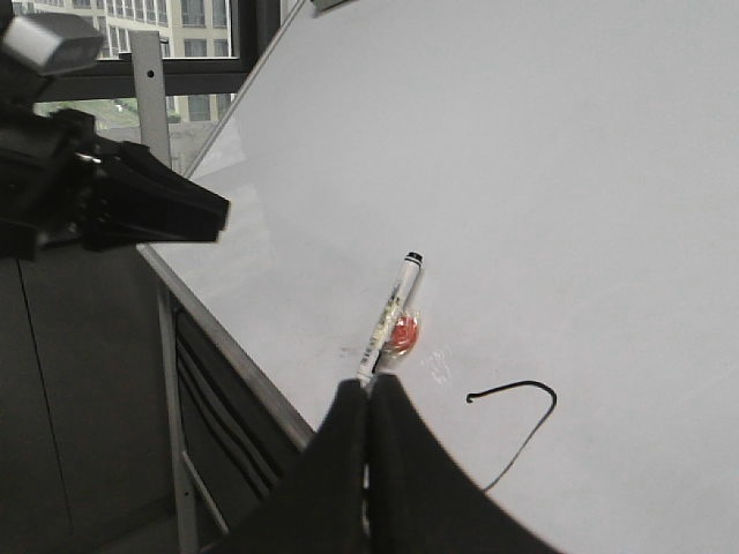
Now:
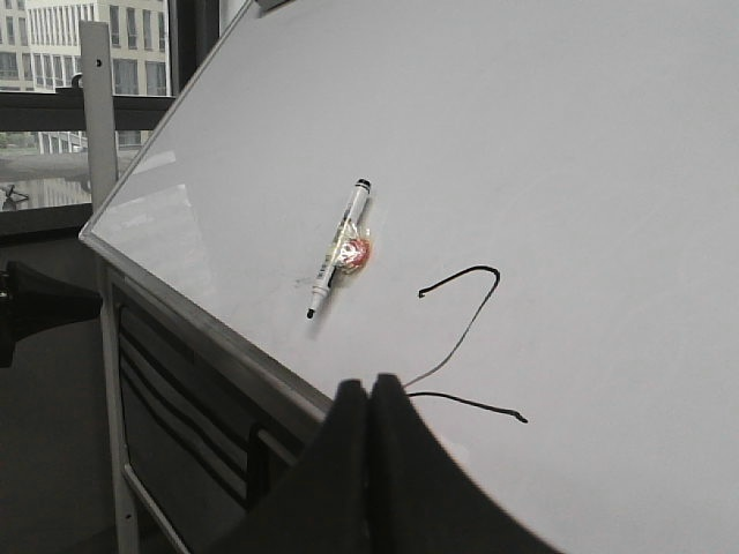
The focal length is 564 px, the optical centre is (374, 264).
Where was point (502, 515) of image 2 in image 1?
on the gripper
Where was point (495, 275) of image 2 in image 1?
[552, 397]
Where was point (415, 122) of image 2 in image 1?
[473, 186]
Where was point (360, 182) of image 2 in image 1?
[411, 256]
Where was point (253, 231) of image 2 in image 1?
[301, 278]
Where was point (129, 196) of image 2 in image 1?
hidden
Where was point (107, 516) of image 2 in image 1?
[169, 484]
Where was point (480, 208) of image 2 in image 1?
[540, 310]
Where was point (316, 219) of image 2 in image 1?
[365, 281]
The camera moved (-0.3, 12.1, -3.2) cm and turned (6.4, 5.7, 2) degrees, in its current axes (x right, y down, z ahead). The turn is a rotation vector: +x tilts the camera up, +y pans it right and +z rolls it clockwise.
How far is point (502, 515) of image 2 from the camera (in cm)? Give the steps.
Same point in image 1: it moves with the camera, so can't triangulate
Depth ≈ 6.9 cm
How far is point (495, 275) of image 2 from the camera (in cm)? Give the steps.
Same point in image 1: (552, 397)
Lens distortion: small
Without the rotation = (552, 397) rotated by (-6.4, -5.7, -2) degrees = (502, 456)
Shift in y = 456 - 275 = 181 px
Pixels from centre = 456 - 264 = 192 px
Depth = (focal length · move down - pixels from centre · move ahead) / shift = (564 · 12.1 - 192 · (-3.2)) / 181 = (6824.4 - (-614.4)) / 181 = 7438.8 / 181 = 41.1 cm
